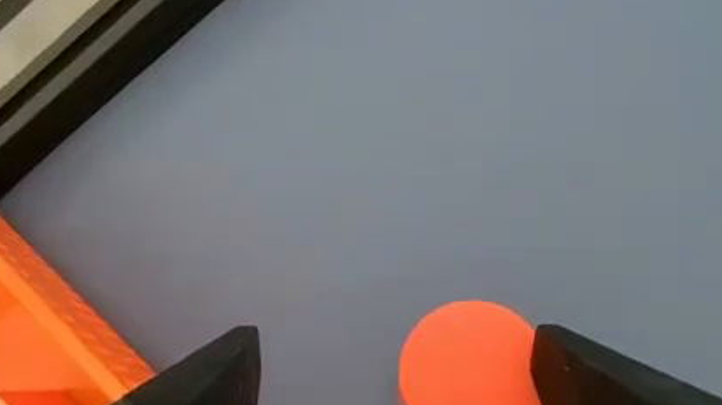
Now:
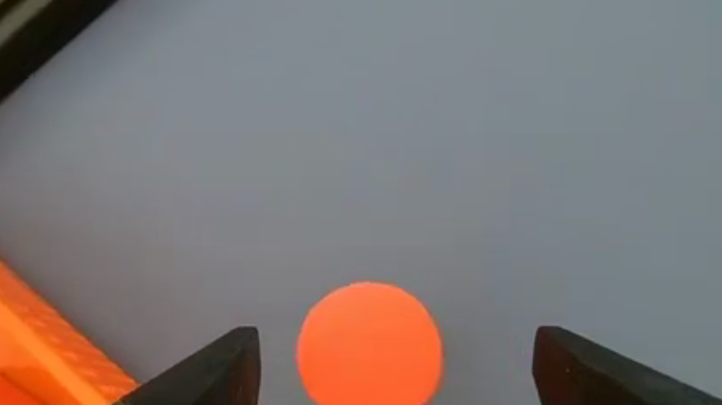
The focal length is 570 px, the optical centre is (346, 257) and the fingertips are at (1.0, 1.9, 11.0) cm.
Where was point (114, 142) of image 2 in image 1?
[186, 163]
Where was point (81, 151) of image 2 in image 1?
[154, 173]
